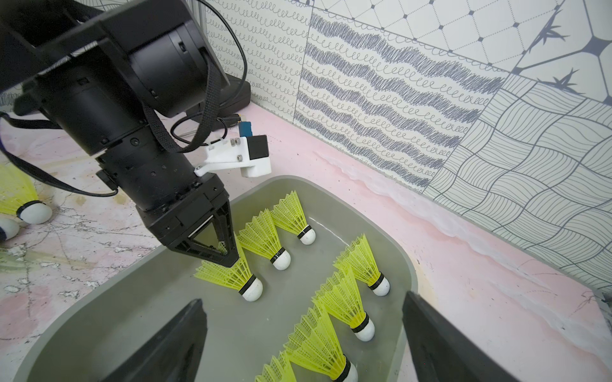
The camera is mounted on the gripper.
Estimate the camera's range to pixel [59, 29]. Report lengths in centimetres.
About 13.0 cm
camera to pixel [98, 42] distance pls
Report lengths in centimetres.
About 12.6 cm
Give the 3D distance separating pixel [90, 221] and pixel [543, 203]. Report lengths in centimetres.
About 79.6 cm
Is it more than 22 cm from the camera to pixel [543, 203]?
Yes
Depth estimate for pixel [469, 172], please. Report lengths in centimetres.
About 47.0 cm
